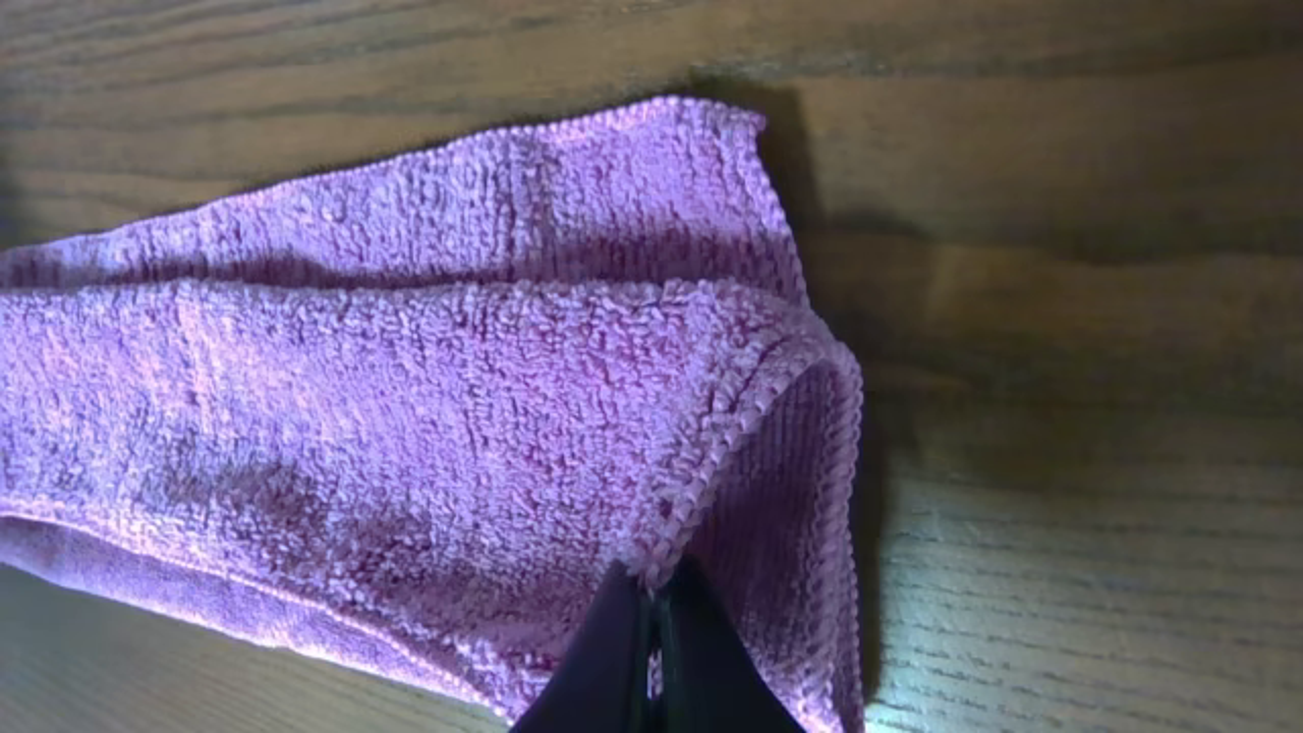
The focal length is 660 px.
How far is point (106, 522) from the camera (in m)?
0.19
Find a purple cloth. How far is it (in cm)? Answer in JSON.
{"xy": [414, 383], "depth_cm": 13.9}
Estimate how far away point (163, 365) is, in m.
0.18
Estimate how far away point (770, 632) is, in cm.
10.4
